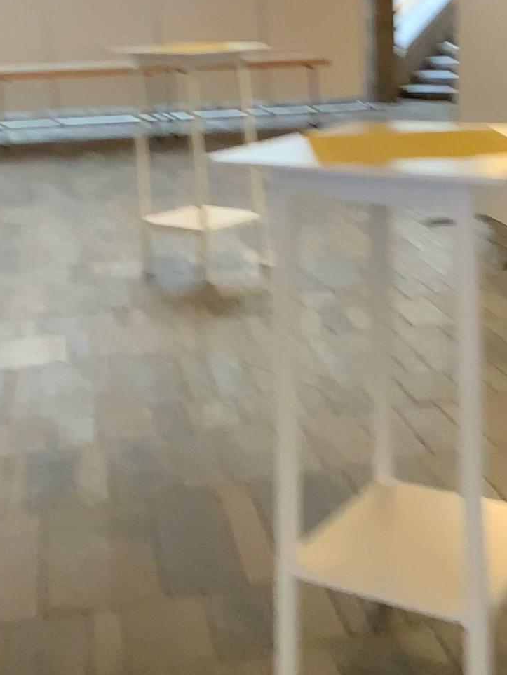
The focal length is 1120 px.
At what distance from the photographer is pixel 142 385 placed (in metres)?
4.43

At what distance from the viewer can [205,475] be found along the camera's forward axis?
3.61 metres

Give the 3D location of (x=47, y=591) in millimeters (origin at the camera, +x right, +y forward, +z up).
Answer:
(-529, 2972, -654)

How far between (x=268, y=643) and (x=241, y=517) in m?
0.66

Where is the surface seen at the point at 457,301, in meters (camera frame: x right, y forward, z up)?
(0.38, 2.07, 0.07)

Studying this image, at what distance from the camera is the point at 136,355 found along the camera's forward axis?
4795 mm

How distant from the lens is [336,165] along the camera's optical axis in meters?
2.14

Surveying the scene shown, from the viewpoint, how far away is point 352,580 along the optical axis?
2327mm

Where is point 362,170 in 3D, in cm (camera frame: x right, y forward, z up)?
(20, 205, 31)

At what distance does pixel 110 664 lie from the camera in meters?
2.63

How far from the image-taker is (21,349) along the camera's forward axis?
4.93 m

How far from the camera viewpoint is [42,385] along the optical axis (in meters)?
4.49

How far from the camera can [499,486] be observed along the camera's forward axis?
318 cm
